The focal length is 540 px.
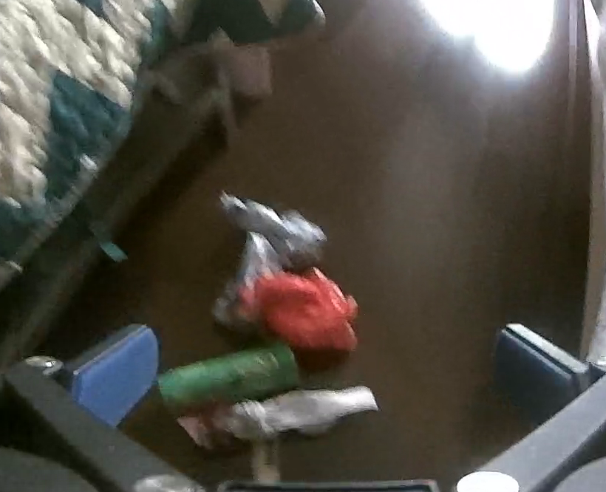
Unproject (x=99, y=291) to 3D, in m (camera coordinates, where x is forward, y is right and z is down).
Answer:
(0.625, -0.241, 0.056)

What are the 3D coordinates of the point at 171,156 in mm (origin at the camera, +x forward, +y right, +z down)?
(654, -160, -106)

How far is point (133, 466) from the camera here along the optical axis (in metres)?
0.07

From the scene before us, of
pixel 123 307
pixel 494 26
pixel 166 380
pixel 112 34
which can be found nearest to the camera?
pixel 112 34

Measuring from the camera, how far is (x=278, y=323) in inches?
21.84

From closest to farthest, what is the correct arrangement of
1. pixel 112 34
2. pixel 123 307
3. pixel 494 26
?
pixel 112 34, pixel 123 307, pixel 494 26

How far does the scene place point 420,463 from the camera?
20.60 inches

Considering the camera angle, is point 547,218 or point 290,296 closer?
point 290,296

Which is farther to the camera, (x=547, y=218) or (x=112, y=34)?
(x=547, y=218)

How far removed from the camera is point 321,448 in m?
0.53

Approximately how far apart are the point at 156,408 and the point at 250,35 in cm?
44.6

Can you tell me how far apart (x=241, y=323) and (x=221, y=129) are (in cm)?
29.8

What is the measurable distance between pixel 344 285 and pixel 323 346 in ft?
0.33

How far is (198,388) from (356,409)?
161 millimetres

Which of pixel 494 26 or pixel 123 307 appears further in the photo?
pixel 494 26

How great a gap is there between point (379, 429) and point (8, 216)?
0.40 metres

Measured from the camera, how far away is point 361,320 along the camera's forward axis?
62.1 centimetres

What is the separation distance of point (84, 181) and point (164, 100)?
203 millimetres

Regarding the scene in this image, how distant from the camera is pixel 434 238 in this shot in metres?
0.69

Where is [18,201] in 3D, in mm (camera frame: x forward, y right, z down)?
(385, -219, -31)

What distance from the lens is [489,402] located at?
22.07 inches

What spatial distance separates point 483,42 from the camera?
0.94m

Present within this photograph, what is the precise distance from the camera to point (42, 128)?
1.282 ft
